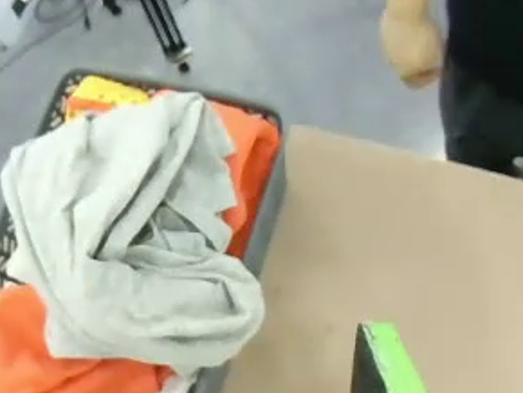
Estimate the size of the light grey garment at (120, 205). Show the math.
True span ≈ 17.8 cm
Endpoints: (102, 114), (151, 361)
Span in the image = √((151 − 102)² + (361 − 114)²) = 252 px
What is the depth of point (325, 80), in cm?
164.3
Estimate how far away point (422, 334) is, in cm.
56.8
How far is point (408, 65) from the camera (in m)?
0.732
